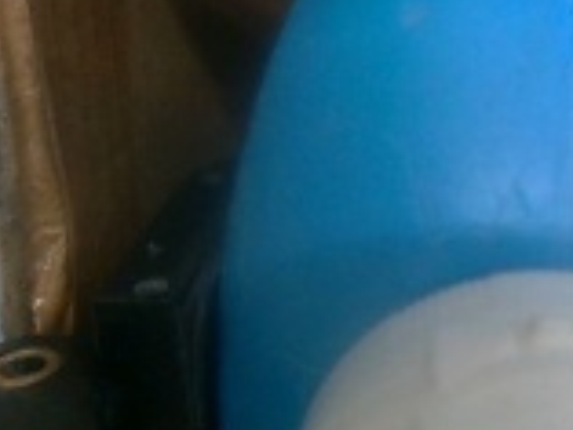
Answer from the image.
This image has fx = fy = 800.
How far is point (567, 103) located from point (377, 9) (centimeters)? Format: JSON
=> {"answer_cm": 1.8}
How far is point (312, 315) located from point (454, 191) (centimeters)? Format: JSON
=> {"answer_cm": 1.6}
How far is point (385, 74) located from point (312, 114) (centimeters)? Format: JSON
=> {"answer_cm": 0.8}
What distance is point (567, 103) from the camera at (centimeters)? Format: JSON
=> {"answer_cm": 5.9}
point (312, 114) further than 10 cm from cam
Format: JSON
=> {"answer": false}
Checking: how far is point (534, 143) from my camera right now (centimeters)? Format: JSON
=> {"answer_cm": 5.9}
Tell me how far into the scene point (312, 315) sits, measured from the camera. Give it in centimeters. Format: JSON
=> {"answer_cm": 6.8}
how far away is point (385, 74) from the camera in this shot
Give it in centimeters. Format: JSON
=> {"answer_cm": 6.3}
